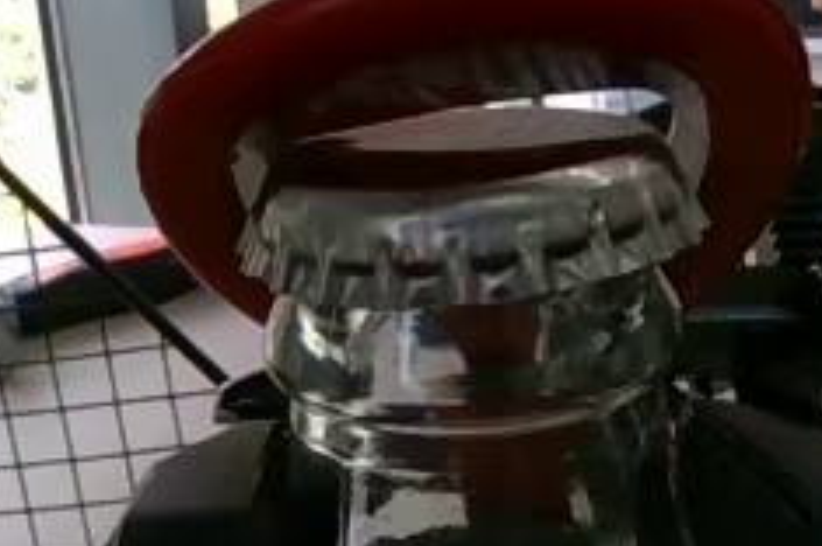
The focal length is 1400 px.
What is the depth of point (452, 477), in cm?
8.7
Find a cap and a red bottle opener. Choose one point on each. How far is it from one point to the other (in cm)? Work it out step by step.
Cap: pixel (459, 204), depth ≈ 8.0 cm
Red bottle opener: pixel (522, 19), depth ≈ 7.8 cm
Difference in the image plane ≈ 1.1 cm
Depth difference = 8.0 - 7.8 = 0.2 cm
Distance = √(difference in the image plane² + depth difference²) = √(1.1² + 0.2²) = 1.1 cm
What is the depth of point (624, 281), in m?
0.09
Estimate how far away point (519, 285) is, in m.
0.08
